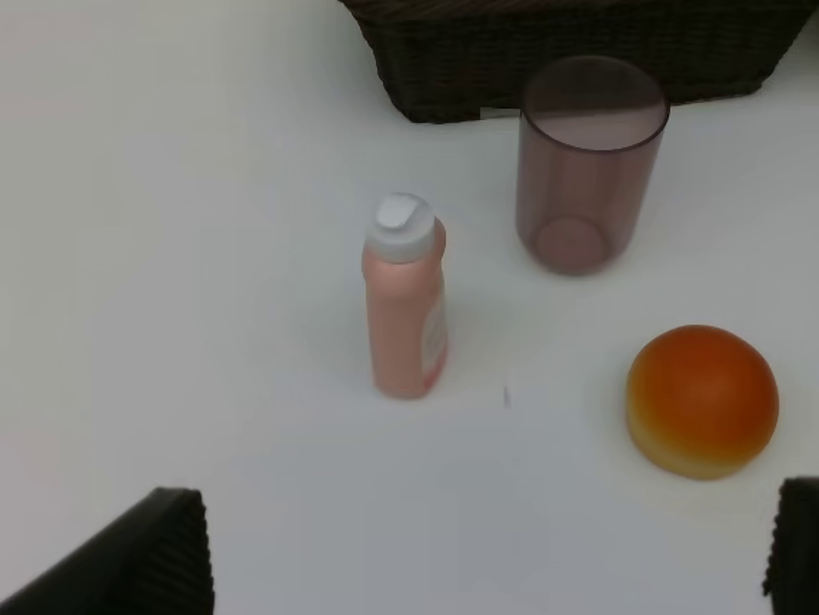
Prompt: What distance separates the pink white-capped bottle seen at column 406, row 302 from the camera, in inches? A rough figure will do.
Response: about 14 inches

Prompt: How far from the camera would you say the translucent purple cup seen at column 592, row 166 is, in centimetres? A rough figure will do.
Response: about 39 centimetres

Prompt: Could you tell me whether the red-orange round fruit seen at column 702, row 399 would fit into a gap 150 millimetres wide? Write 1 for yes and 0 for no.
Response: 1

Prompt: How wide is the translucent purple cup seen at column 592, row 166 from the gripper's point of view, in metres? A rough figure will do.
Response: about 0.06 metres

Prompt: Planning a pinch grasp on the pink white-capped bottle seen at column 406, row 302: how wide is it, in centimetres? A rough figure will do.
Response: about 3 centimetres

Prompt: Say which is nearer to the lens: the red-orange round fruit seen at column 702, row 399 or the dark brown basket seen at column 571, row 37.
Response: the red-orange round fruit

